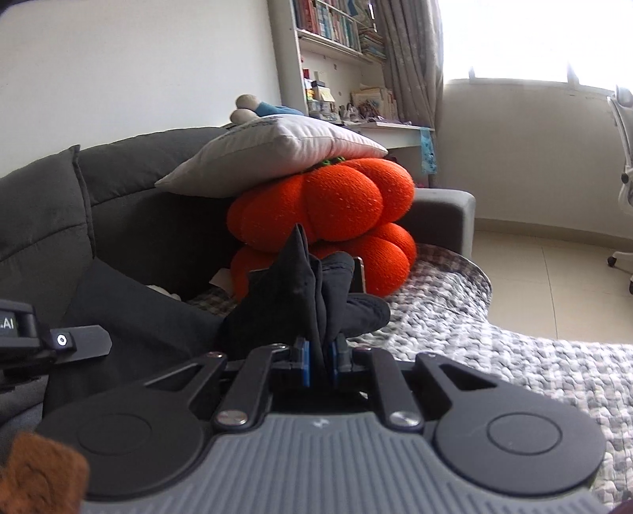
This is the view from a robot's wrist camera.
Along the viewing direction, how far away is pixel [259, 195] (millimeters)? 485 mm or so.
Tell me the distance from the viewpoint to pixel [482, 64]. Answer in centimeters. Somewhere near 144.6 cm.
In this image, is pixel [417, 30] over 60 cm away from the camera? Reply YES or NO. YES
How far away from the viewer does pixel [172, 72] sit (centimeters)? I'd estimate 77.5 cm.
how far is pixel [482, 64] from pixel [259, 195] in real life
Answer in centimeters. Approximately 201.1 cm.
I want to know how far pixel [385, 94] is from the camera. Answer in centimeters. Estimated at 169.2 cm.
